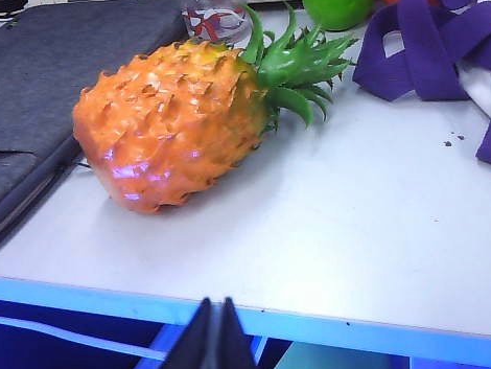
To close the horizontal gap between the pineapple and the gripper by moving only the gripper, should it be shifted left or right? left
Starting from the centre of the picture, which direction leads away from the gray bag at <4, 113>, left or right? right
